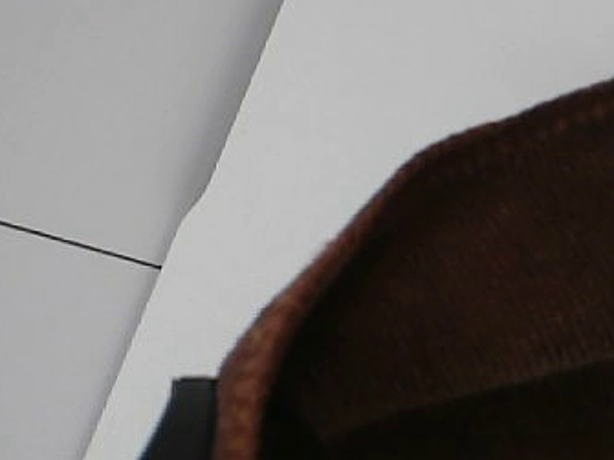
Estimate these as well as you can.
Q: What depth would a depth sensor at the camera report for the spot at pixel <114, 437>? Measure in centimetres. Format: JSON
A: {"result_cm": 89.8}
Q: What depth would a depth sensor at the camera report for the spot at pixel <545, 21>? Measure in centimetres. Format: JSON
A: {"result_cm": 59.3}
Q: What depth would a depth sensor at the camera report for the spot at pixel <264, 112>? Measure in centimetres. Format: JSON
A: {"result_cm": 81.9}
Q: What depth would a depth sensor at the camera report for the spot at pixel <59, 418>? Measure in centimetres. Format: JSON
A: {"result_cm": 90.3}
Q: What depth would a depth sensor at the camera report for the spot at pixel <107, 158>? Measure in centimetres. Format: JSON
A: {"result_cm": 80.3}
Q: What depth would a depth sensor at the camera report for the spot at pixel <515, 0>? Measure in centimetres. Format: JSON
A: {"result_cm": 61.6}
